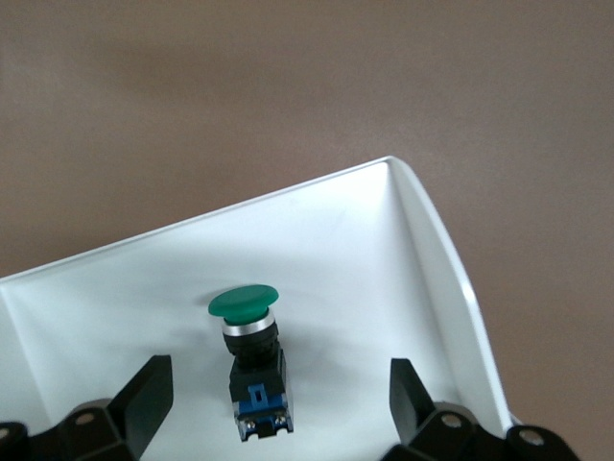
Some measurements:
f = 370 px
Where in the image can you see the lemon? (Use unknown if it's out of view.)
unknown
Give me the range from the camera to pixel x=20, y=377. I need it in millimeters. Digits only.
239
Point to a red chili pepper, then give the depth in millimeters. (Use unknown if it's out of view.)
unknown
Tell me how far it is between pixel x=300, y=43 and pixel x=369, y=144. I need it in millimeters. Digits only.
99
